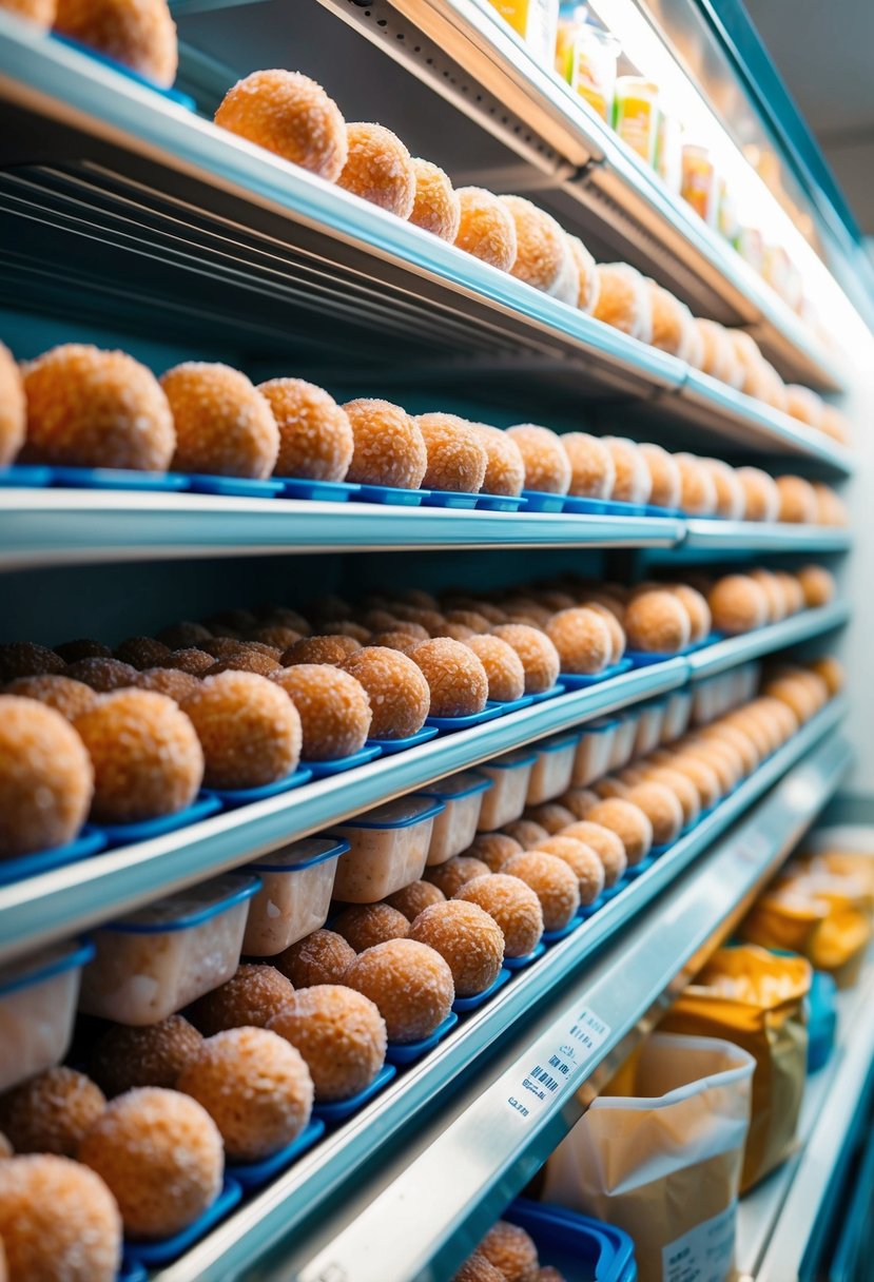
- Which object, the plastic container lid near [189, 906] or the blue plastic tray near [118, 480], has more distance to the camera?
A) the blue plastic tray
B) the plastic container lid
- B
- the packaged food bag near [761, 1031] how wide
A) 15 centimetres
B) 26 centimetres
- A
